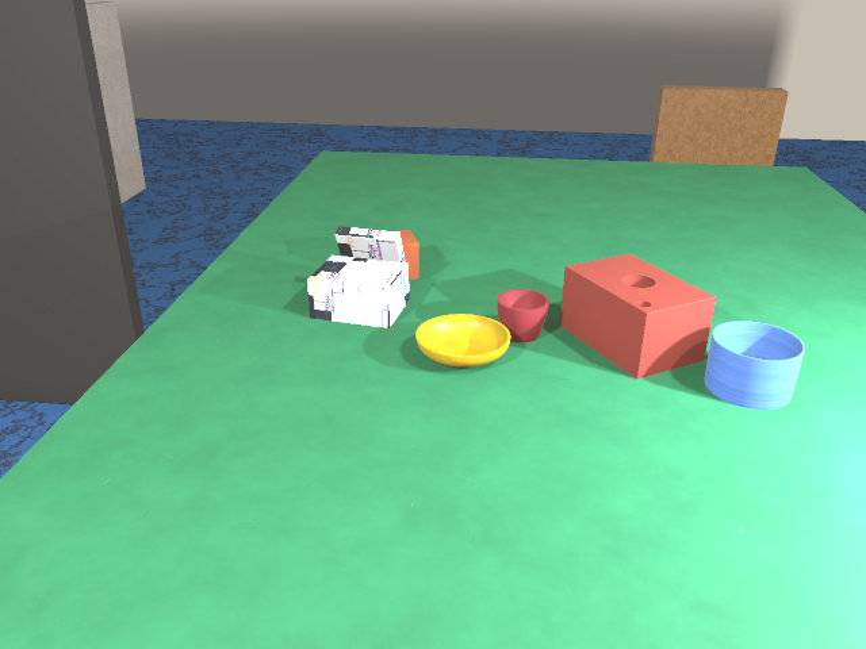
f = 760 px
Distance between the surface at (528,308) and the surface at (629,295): 0.131m
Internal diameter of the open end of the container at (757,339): 0.082m
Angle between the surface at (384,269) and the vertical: 90 deg
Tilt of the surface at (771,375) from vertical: 0 deg
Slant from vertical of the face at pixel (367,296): 0 deg
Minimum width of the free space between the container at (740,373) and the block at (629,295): 0.019m
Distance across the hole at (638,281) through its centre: 0.036m
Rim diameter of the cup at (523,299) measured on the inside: 0.051m
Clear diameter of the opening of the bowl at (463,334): 0.096m
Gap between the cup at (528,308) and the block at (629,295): 0.025m
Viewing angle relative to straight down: 64 deg
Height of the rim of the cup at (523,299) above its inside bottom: 0.040m
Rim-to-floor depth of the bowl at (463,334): 0.021m
